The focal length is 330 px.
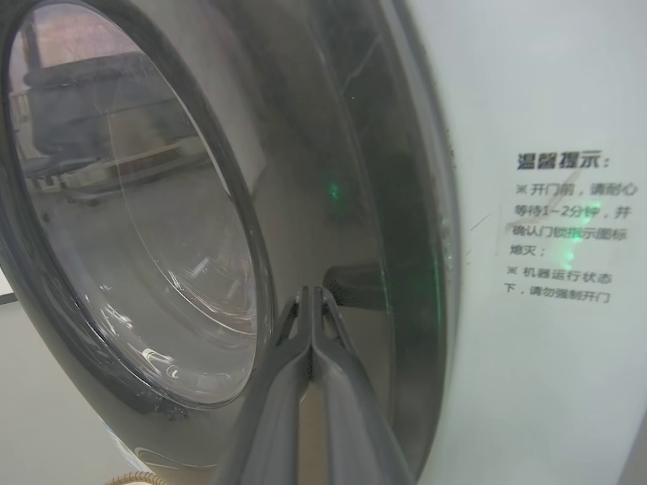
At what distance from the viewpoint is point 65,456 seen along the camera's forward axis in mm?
560

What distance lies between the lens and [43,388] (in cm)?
71.9

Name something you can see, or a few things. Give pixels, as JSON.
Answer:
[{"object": "printed notice", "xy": [571, 226]}]

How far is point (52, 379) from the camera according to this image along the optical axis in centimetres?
74.4

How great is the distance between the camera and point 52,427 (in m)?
0.620
